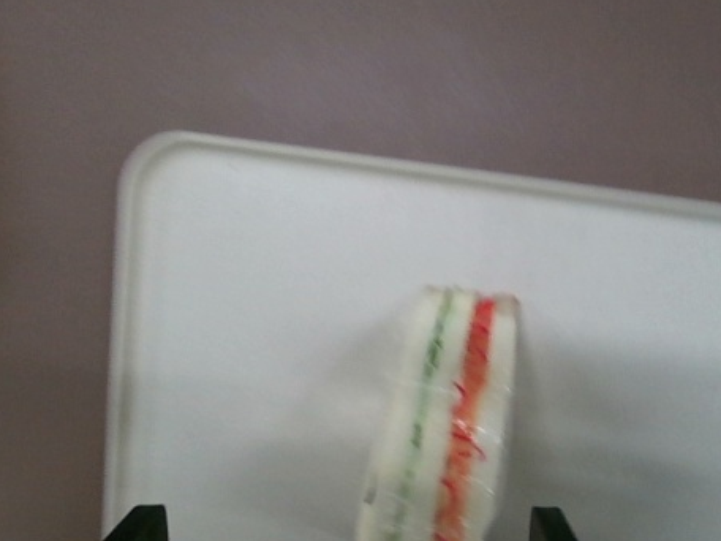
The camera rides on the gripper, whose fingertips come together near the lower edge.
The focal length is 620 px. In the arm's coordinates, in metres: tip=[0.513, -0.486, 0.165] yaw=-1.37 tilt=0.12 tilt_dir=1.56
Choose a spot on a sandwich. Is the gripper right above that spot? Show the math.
Sandwich: pixel (441, 453)
Spot straight below the gripper: (398, 402)
Error right in the picture: about 0.020 m
Error up in the picture: about -0.017 m
Picture right, in the arm's axes = (cos(yaw), sin(yaw)) = (cos(-1.37), sin(-1.37)) = (0.199, -0.980)
Picture up, in the arm's axes = (-sin(yaw), cos(yaw)) = (0.980, 0.199)
Move = error right * picture right + error up * picture up = 0.020 * (0.199, -0.980) + (-0.017) * (0.980, 0.199) = (-0.013, -0.023) m
New position = tip + move = (0.513, -0.486) + (-0.013, -0.023) = (0.500, -0.509) m
Distance to move = sqrt((-0.013)^2 + (-0.023)^2) = 0.026 m
Lined up (within 0.02 m)? 0.026 >= 0.02, so no
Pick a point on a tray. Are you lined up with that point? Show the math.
Tray: pixel (253, 328)
Spot straight below the gripper: (398, 402)
Error right in the picture: about -0.083 m
Error up in the picture: about 0.025 m
Picture right, in the arm's axes = (cos(yaw), sin(yaw)) = (cos(-1.37), sin(-1.37)) = (0.199, -0.980)
Picture up, in the arm's axes = (-sin(yaw), cos(yaw)) = (0.980, 0.199)
Move = error right * picture right + error up * picture up = -0.083 * (0.199, -0.980) + 0.025 * (0.980, 0.199) = (0.008, 0.086) m
New position = tip + move = (0.513, -0.486) + (0.008, 0.086) = (0.521, -0.400) m
Distance to move = sqrt(0.008^2 + 0.086^2) = 0.086 m
Lined up (within 0.02 m)? 0.086 >= 0.02, so no
